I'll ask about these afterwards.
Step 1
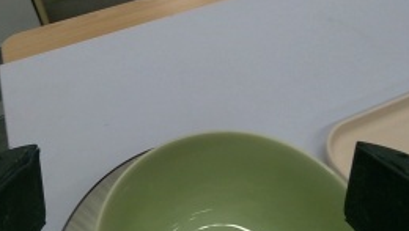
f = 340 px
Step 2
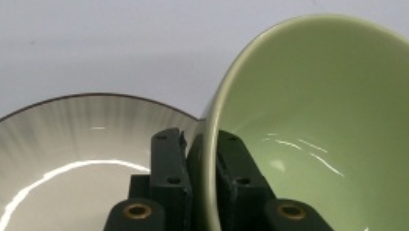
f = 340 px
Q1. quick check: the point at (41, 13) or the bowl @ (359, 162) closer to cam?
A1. The nearer one is the bowl @ (359, 162).

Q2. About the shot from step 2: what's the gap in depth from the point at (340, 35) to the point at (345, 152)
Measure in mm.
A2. It's 46 millimeters farther away.

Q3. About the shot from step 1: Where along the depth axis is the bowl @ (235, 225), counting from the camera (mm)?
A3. It's about 210 millimeters away.

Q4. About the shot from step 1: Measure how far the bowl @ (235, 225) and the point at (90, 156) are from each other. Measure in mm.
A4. Best guess: 126 millimeters.

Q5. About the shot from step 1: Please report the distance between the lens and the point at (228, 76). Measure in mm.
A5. That's 333 millimeters.

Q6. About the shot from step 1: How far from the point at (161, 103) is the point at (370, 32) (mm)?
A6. That's roughly 236 millimeters.

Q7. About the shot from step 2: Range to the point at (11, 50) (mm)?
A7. Close to 211 millimeters.

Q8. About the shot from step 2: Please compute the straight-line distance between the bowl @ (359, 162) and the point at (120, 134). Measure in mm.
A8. roughly 120 millimeters

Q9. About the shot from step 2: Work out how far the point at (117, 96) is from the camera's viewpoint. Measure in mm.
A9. Approximately 186 millimeters.

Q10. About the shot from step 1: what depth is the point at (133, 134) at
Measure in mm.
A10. Its depth is about 278 millimeters.

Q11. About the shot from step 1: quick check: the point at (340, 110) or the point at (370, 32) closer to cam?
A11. The point at (340, 110) is closest.

